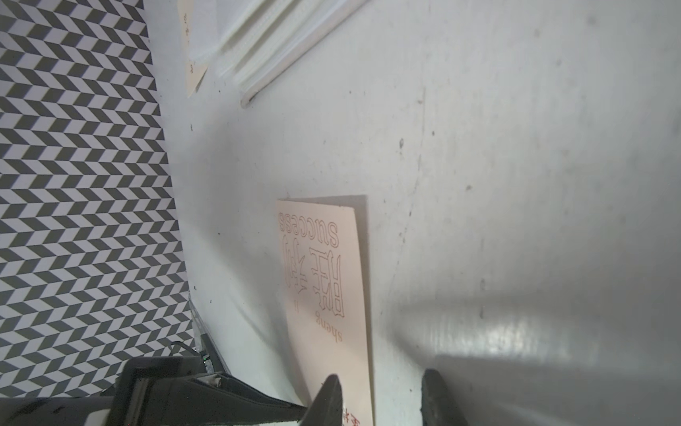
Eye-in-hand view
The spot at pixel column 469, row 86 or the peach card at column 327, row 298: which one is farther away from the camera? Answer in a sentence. Of the spot at pixel column 469, row 86 and the peach card at column 327, row 298, the one farther from the camera is the peach card at column 327, row 298.
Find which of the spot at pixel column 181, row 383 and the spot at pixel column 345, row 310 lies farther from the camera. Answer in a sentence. When the spot at pixel column 181, row 383 and the spot at pixel column 345, row 310 are compared by camera distance, the farther is the spot at pixel column 181, row 383.
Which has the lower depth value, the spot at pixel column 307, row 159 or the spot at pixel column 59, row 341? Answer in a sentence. In this photo, of the spot at pixel column 307, row 159 and the spot at pixel column 59, row 341, the one closer to the camera is the spot at pixel column 307, row 159.
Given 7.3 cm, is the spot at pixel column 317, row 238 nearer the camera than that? no
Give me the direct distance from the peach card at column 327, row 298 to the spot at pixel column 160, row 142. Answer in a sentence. A straight line from the peach card at column 327, row 298 to the spot at pixel column 160, row 142 would be 66.3 cm long.
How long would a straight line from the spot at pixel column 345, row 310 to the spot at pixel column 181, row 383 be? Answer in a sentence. The 3D distance between the spot at pixel column 345, row 310 and the spot at pixel column 181, row 383 comes to 11.7 cm.
